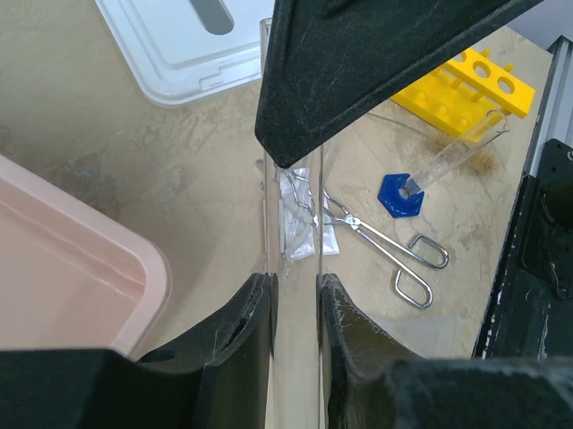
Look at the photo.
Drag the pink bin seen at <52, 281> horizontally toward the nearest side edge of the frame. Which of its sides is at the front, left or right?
Left
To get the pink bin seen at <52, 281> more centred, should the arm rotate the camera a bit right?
No
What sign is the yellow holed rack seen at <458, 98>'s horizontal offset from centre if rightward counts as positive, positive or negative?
Positive
